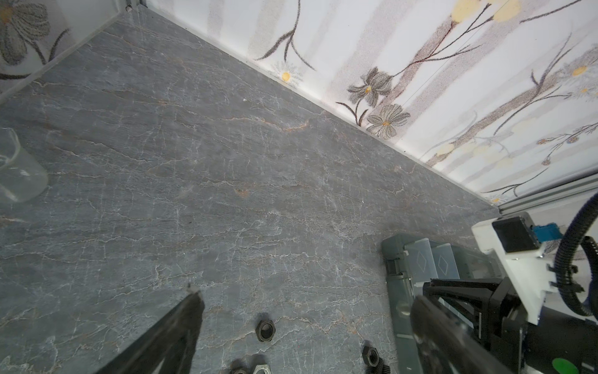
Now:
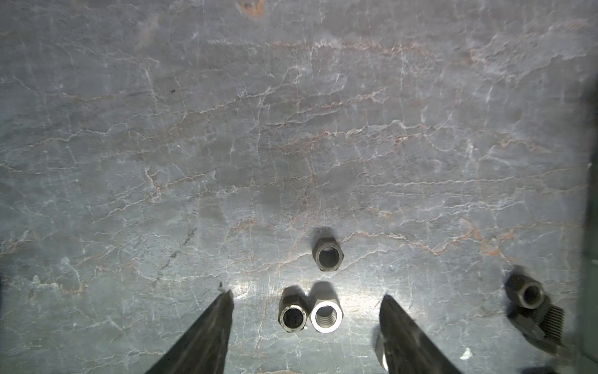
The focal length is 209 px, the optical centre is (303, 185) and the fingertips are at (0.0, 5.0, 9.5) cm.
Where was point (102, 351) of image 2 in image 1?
out of view
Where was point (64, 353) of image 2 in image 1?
out of view
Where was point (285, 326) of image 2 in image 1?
out of view
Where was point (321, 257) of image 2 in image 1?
[262, 331]
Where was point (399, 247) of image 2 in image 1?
[306, 327]
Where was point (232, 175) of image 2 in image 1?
[213, 274]
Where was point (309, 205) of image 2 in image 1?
[256, 297]
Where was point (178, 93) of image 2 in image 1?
[193, 224]
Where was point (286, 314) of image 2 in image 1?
out of view
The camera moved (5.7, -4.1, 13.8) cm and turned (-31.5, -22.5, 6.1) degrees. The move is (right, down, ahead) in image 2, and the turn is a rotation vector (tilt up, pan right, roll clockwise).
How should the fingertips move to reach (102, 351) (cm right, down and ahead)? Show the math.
Same point in image 1: out of view, so can't triangulate
Depth ≈ 15.7 cm
Right of the camera ≈ -15.2 cm
Down from the camera ≈ 11.7 cm
From the fingertips = (right, down, depth) − fingertips = (-15.2, 11.7, 15.7) − (0.0, 5.0, 9.5) = (-15.2, 6.7, 6.2) cm
Between the fingers? no
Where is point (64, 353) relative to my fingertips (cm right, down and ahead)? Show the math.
Same point in image 1: out of view, so can't triangulate
Depth ≈ 15.6 cm
Right of the camera ≈ -18.0 cm
Down from the camera ≈ 11.8 cm
From the fingertips = (right, down, depth) − fingertips = (-18.0, 11.8, 15.6) − (0.0, 5.0, 9.5) = (-18.0, 6.8, 6.1) cm
Between the fingers? no
